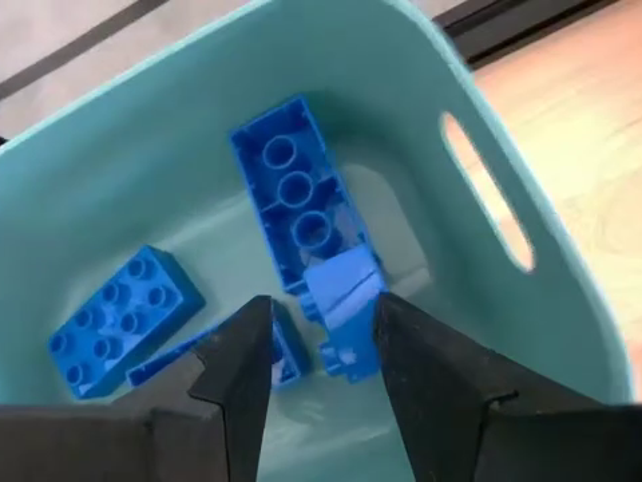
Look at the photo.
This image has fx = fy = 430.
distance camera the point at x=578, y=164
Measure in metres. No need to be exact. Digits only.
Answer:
0.15
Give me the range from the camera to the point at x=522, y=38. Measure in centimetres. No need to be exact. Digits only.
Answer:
17
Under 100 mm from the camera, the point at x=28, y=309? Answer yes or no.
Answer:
no
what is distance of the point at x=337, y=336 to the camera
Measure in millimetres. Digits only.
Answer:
107
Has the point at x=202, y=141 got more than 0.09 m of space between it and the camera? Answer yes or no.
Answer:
yes
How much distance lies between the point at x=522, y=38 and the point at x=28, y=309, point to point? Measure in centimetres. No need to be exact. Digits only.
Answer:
23
